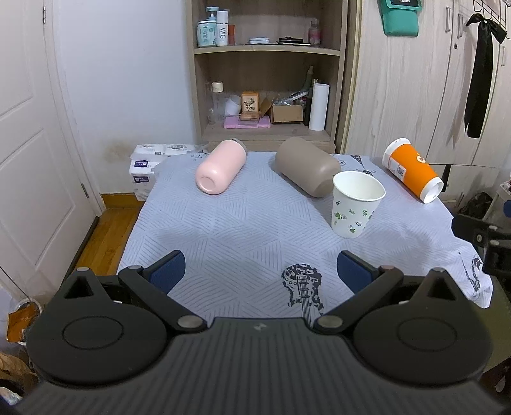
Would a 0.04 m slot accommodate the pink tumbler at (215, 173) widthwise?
No.
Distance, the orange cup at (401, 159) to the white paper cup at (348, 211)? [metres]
The actual distance between the orange cup at (401, 159) and the white paper cup at (348, 211) is close to 0.235 m.
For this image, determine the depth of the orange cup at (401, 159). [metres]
From the lens, the orange cup at (401, 159) is about 0.424 m away.
